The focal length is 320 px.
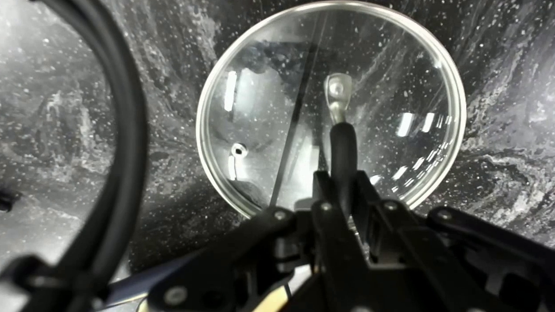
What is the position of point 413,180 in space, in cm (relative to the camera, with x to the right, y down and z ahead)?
(10.0, 1.9, 23.9)

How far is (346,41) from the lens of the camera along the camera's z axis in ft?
0.61

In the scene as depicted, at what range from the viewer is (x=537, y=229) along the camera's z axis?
0.27m

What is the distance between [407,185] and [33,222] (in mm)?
296

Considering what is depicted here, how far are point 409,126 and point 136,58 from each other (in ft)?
0.58

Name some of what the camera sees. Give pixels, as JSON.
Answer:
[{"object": "glass lid", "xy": [392, 81]}]

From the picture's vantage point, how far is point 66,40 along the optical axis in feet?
0.62

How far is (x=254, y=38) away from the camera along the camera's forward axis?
18.5cm

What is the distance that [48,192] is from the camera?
24.7 cm

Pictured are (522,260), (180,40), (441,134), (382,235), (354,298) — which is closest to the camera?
(354,298)

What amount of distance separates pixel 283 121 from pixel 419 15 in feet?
0.32

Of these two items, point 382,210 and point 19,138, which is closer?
point 382,210

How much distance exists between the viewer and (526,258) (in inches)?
3.78

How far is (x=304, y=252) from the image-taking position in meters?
0.12

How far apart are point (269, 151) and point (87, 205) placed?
151 mm

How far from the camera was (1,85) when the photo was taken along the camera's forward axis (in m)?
0.20

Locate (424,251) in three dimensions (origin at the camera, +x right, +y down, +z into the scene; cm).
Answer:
(4.2, 2.8, 9.3)
